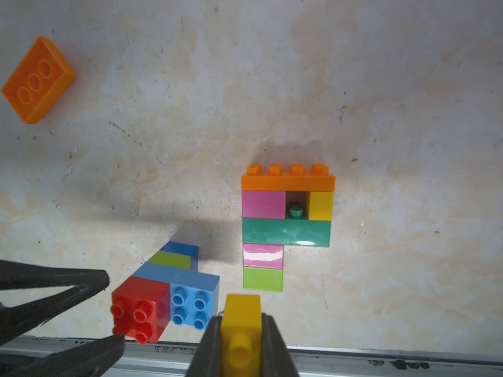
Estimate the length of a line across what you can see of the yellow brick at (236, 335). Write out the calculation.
Actual size ≈ 1.4 cm
Opposite edges: (221, 335), (261, 335)
Size in the image = 261 - 221 = 40 px
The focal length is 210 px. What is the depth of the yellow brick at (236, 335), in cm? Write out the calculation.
Depth = focal length * actual size / size in the image = 210 * 1.4 / 40 = 7.3 cm
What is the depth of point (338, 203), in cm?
17.1
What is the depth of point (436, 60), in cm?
13.8
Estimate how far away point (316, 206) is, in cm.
14.4
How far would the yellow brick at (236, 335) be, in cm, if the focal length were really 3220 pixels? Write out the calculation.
Depth = focal length * actual size / size in the image = 3220 * 1.4 / 40 = 112.7 cm
